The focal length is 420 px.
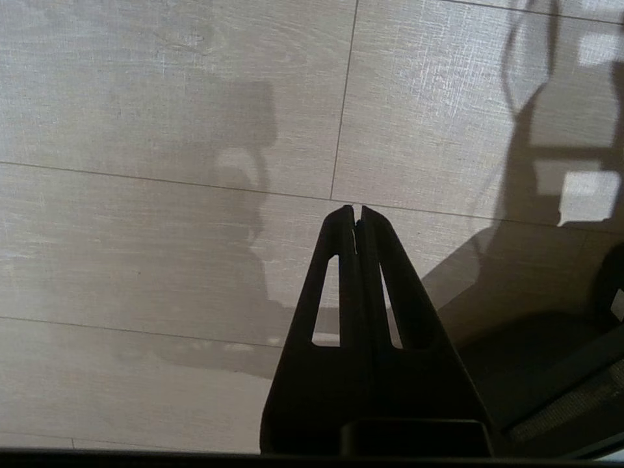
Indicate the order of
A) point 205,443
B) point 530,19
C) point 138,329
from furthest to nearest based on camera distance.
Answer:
point 205,443, point 138,329, point 530,19

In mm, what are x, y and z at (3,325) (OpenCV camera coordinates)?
(-383, 114, 527)

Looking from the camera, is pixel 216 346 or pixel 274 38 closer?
pixel 274 38

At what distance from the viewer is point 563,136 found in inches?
16.31

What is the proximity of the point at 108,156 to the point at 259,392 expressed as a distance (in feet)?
1.108

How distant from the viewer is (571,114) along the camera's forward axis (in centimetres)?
40.6

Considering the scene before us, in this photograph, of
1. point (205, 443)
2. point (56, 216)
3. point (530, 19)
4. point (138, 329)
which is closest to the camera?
point (530, 19)

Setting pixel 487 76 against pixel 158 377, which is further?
pixel 158 377

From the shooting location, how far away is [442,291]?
0.487 metres

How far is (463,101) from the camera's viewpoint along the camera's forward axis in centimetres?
40.5

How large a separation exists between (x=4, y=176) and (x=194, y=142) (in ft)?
0.692

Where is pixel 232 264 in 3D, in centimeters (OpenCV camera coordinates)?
(-8.9, 3.4, 48.1)

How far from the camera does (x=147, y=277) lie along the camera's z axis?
0.492 meters

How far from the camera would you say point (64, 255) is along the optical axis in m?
0.485

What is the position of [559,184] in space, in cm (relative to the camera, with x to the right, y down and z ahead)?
(25.7, -5.2, 43.4)

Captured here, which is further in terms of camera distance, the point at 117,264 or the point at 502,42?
the point at 117,264

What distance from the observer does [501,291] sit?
484mm

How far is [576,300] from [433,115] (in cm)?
28.3

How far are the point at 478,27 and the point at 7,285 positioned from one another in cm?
58.0

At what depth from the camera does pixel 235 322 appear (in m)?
0.512

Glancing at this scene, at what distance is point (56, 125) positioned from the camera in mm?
426

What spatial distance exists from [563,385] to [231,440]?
0.447 meters

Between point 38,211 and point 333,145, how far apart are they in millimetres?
330
